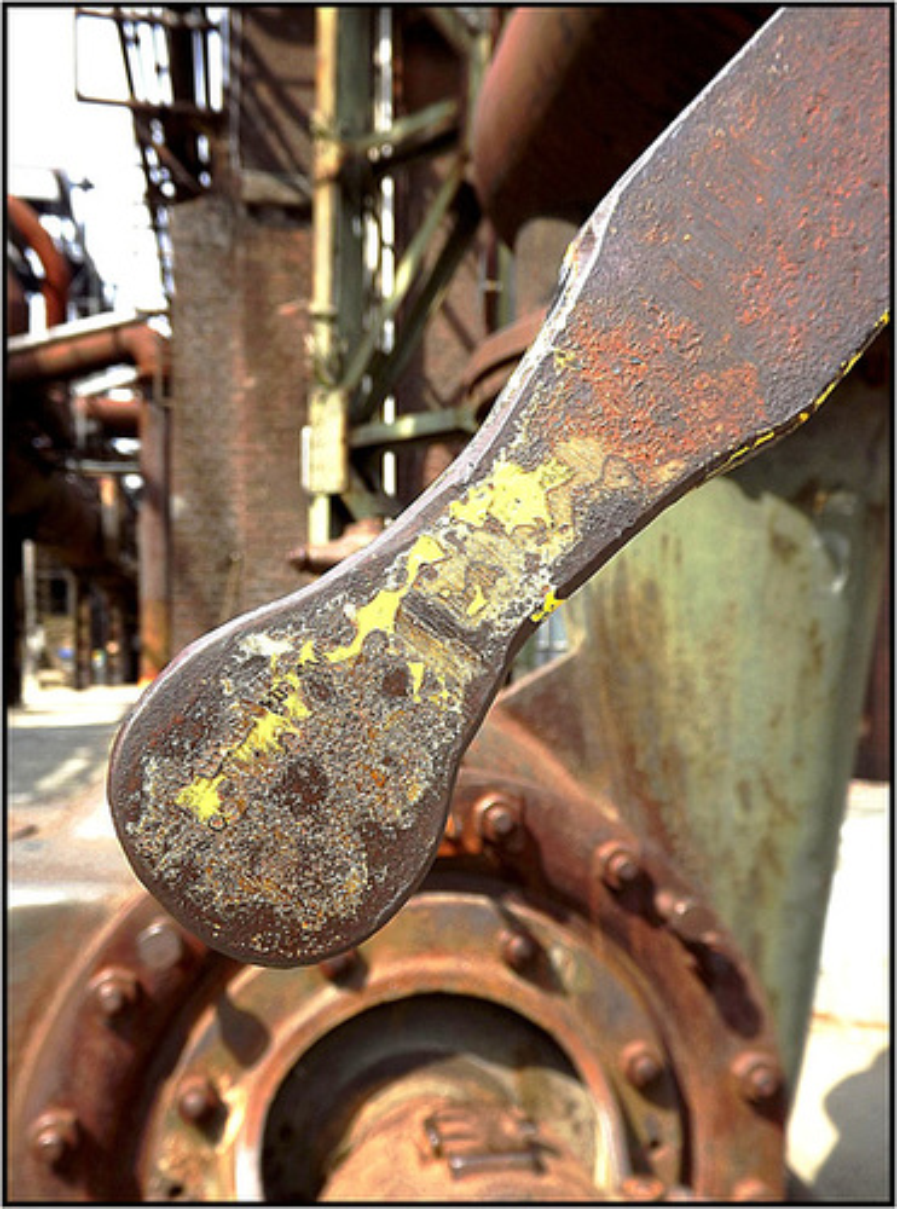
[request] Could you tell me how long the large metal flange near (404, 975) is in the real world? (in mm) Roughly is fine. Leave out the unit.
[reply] 380
